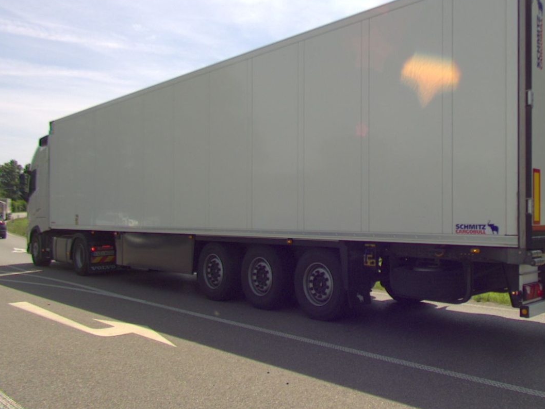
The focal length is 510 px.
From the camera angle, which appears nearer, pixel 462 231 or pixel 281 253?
pixel 462 231

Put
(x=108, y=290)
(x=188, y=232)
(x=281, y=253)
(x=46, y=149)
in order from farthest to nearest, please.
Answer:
(x=46, y=149) → (x=108, y=290) → (x=188, y=232) → (x=281, y=253)

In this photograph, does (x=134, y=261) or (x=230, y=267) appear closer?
(x=230, y=267)

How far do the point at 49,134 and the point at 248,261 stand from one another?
9.90 metres

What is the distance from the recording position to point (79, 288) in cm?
1097

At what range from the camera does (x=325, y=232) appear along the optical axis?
22.6 feet

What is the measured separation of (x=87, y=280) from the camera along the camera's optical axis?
12.1 m

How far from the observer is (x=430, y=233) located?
561cm

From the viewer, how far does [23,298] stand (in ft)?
32.0

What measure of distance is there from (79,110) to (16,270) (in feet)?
16.0

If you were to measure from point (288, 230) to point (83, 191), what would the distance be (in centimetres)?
748

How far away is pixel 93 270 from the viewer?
42.2 feet

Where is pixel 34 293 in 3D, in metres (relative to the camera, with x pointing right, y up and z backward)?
(-4.43, -1.64, -10.49)

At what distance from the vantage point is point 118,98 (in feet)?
38.5

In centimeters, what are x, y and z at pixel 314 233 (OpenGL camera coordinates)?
(61, -39, -718)

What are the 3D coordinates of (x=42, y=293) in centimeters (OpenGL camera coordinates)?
(-430, -164, -1049)

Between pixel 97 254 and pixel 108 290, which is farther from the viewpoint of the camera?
pixel 97 254

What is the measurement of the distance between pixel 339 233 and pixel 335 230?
8cm

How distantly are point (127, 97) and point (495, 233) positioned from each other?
8691 mm

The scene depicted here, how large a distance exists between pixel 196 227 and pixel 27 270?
7.77 meters

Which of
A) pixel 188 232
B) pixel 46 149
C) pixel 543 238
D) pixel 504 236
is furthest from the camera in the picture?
pixel 46 149

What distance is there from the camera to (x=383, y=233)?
242 inches

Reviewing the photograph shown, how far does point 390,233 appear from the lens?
238 inches
